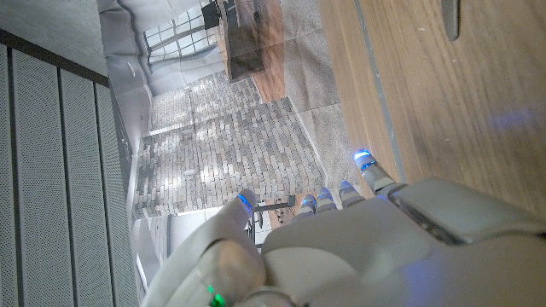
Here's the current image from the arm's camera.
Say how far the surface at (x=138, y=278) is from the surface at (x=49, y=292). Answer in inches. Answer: Roughly 29.5 inches in a straight line.
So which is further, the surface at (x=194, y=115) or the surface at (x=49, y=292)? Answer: the surface at (x=49, y=292)
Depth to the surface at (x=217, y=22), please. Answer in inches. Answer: Close to 25.8 inches.
